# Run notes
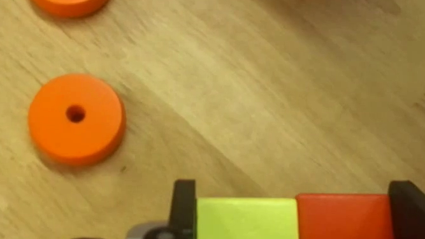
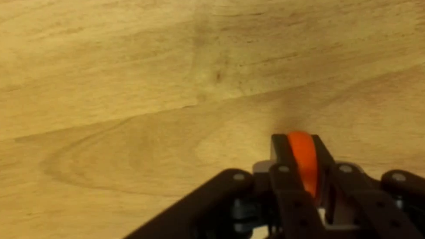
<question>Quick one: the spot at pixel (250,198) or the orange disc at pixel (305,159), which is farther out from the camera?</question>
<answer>The orange disc at pixel (305,159).</answer>
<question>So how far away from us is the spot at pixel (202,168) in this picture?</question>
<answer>About 7.7 inches.</answer>
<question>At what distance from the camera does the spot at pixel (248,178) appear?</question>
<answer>About 4.7 inches.</answer>
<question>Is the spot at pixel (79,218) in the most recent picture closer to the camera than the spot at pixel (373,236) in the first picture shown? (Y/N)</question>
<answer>N.</answer>
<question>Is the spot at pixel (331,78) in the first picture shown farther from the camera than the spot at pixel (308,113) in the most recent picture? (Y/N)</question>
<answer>Y.</answer>
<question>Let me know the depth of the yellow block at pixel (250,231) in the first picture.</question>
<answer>About 6.2 inches.</answer>
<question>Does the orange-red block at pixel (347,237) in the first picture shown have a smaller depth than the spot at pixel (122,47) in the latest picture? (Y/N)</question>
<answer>Y.</answer>
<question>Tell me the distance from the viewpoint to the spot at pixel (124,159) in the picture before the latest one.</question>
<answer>About 7.4 inches.</answer>
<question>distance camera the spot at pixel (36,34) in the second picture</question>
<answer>About 7.5 inches.</answer>
